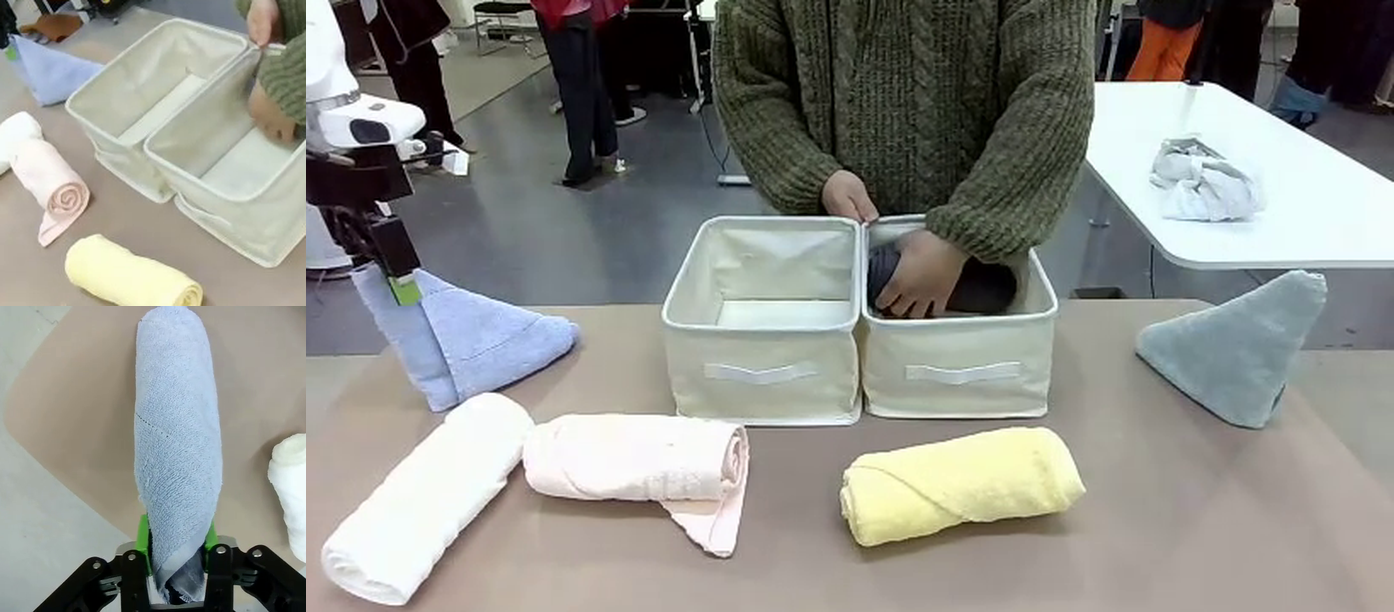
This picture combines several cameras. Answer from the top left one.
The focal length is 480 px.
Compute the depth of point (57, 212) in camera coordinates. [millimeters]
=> Close to 827 millimeters.
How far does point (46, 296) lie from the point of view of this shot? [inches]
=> Roughly 29.4 inches from the viewpoint.
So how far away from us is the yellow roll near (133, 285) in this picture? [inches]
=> It's 23.7 inches away.
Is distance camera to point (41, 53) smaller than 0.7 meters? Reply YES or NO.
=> NO
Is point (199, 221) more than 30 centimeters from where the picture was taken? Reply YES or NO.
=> YES
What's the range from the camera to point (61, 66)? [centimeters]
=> Approximately 107.0 centimeters.
